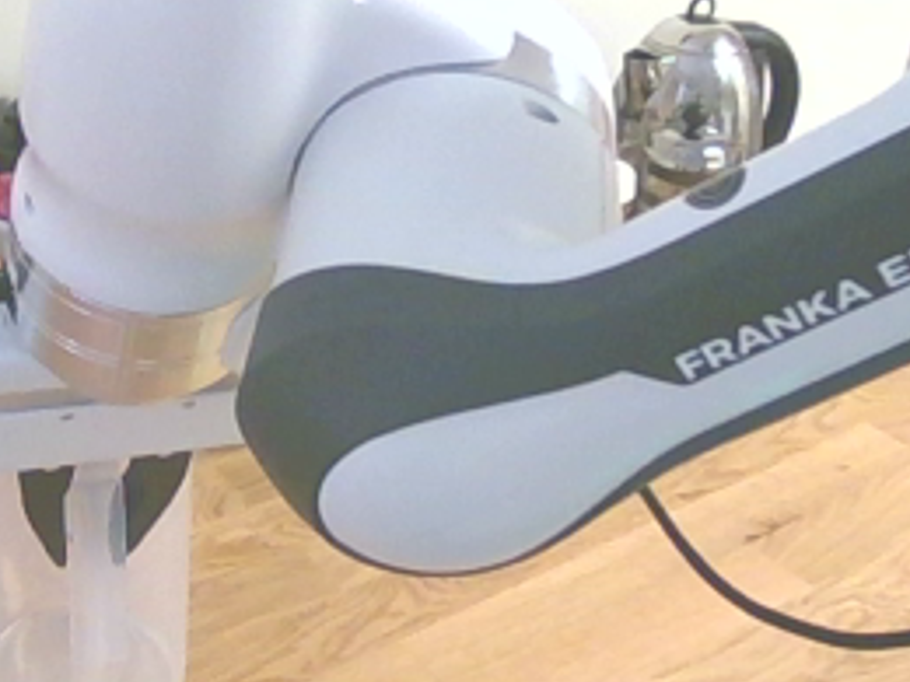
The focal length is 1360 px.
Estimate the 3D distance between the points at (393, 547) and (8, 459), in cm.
21.1
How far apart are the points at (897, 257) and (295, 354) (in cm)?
13.5
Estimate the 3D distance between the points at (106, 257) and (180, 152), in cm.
5.3
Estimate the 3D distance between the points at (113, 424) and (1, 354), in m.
0.062
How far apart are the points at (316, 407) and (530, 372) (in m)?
0.052
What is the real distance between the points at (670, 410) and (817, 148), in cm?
6.8
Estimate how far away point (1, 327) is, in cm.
45.7
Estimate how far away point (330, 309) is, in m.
0.324
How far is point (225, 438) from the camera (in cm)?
52.7
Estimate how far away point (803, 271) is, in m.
0.288
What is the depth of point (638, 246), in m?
0.305
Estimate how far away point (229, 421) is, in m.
0.518
